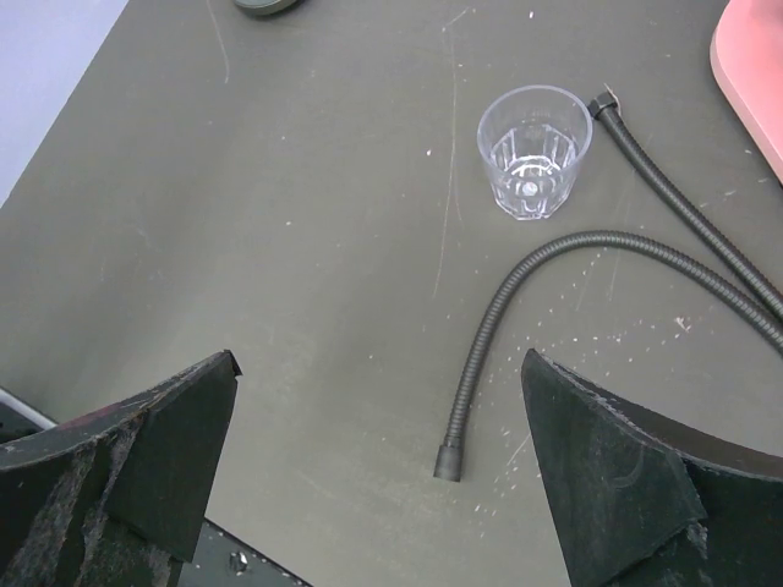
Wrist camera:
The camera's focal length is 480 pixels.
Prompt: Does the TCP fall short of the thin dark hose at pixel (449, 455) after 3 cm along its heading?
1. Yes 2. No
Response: 1.

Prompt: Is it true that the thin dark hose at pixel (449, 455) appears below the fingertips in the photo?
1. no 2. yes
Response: 2.

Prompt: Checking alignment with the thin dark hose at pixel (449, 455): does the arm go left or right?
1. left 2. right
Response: 2.

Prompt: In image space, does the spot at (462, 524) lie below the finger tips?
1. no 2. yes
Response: 2.

